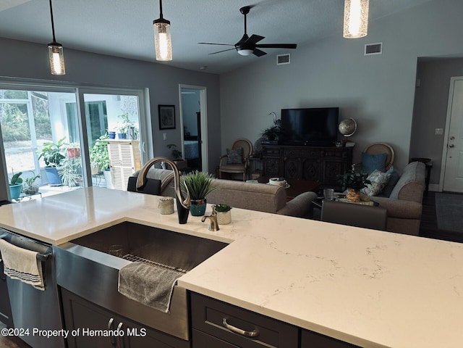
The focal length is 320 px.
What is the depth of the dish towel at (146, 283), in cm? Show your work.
Edges: (118, 271), (172, 292)
True size ~ 23.8 cm
Apparent size = sqrt((172 - 118)**2 + (292 - 271)**2) = 58 px
Depth = focal length * true size / apparent size = 320 * 23.8 / 58 = 131.3 cm
